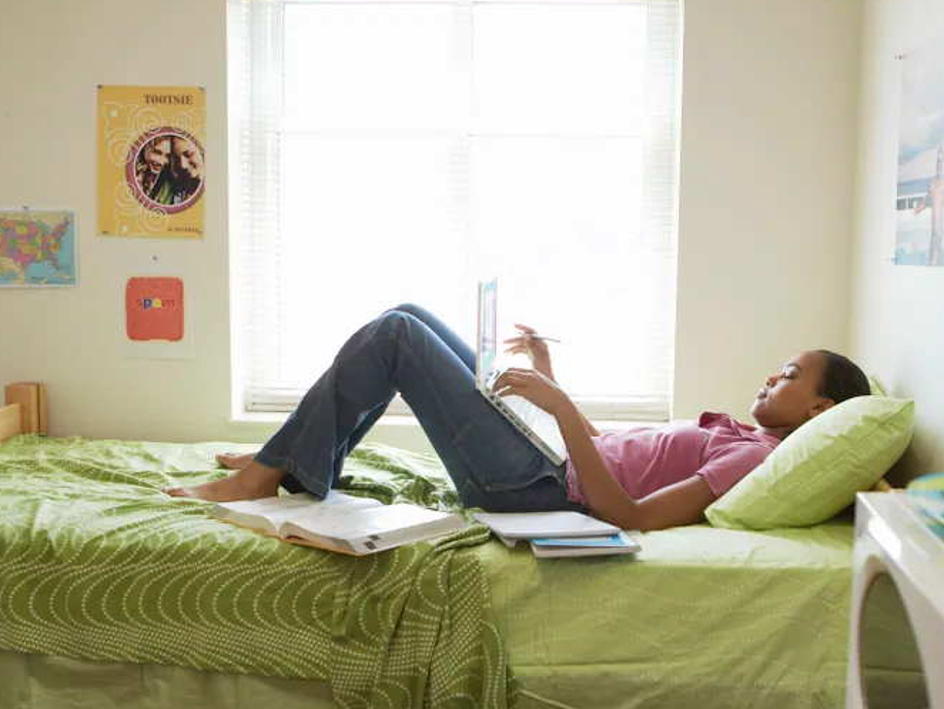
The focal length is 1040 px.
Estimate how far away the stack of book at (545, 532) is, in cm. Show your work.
Endpoints: (472, 514), (638, 551)
Actual span ~ 29.9 cm
Span in pixels = sqrt((638 - 472)**2 + (551 - 514)**2) = 170 px
Distance = focal length * actual span / span in pixels = 1040 * 29.9 / 170 = 182.9 cm
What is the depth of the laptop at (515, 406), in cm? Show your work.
Endpoints: (482, 280), (559, 466)
Actual span ~ 41.8 cm
Span in pixels = sqrt((559 - 482)**2 + (466 - 280)**2) = 201 px
Distance = focal length * actual span / span in pixels = 1040 * 41.8 / 201 = 216.3 cm
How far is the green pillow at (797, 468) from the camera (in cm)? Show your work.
Endpoints: (743, 529), (909, 400)
Actual span ~ 40.1 cm
Span in pixels = sqrt((909 - 743)**2 + (529 - 400)**2) = 210 px
Distance = focal length * actual span / span in pixels = 1040 * 40.1 / 210 = 198.6 cm
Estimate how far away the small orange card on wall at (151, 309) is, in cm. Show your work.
Endpoints: (154, 276), (154, 342)
Actual span ~ 18.4 cm
Span in pixels = 342 - 276 = 66 px
Distance = focal length * actual span / span in pixels = 1040 * 18.4 / 66 = 289.9 cm
